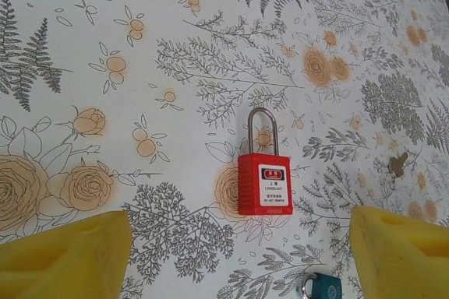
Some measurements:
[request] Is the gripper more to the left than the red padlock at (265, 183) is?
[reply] yes
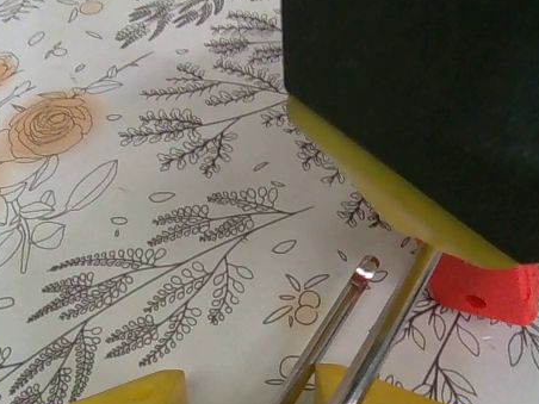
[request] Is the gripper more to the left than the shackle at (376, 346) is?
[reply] yes
